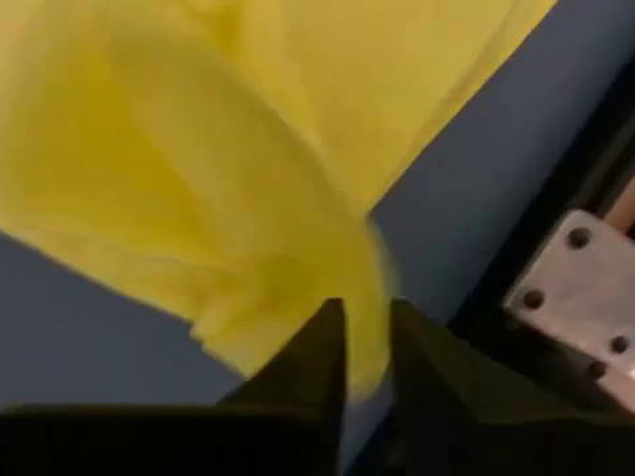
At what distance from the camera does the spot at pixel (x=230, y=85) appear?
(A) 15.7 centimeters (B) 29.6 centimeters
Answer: A
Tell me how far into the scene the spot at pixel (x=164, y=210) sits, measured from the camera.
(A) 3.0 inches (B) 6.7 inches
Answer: B
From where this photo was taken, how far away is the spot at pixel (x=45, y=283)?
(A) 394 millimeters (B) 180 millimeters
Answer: B
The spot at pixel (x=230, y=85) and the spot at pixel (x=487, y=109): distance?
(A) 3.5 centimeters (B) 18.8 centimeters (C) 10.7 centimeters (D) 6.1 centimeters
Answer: C
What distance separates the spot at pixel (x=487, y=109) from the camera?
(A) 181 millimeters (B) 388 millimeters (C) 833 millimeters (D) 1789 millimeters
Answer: A
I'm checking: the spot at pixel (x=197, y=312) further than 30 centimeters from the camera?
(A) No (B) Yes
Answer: A
